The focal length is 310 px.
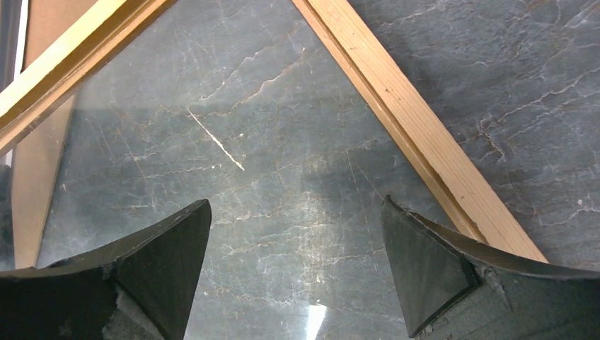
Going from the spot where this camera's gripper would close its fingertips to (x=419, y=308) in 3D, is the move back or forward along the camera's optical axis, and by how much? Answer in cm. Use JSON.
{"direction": "back", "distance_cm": 4.7}

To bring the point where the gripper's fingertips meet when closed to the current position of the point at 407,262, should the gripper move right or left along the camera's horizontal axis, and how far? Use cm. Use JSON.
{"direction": "right", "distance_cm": 4.2}

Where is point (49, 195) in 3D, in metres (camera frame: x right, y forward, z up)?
(-0.274, 0.334, -0.027)

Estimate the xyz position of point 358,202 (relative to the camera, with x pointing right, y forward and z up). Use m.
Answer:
(0.034, 0.176, -0.018)

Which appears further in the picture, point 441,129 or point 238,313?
point 238,313

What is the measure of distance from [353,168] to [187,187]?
0.442 feet

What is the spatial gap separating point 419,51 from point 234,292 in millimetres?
199

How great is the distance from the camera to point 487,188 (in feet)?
0.446

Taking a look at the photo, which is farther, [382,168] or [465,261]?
[382,168]

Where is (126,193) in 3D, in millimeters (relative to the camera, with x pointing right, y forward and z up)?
(-155, 275, -20)

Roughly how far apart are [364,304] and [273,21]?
0.180m

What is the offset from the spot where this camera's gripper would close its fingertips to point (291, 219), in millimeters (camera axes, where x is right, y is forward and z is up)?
(-3, 48, -15)

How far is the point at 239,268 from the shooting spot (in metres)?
0.222

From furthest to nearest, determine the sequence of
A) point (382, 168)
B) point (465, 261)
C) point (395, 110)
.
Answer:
point (382, 168) > point (395, 110) > point (465, 261)

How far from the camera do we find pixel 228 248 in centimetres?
22.5

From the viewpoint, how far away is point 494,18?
0.452ft

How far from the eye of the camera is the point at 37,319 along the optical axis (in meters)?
0.054

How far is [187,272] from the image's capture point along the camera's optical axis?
4.60 inches

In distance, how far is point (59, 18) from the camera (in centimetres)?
29.0

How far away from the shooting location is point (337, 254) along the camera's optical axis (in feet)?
0.606

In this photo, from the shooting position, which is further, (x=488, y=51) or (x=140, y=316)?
(x=488, y=51)

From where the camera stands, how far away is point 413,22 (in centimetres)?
15.3

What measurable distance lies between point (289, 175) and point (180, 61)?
12.4 cm

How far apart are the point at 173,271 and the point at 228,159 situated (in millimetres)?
121

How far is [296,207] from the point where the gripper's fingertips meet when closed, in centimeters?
4.6

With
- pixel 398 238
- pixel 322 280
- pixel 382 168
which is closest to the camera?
pixel 398 238

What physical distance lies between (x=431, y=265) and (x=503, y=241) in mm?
64
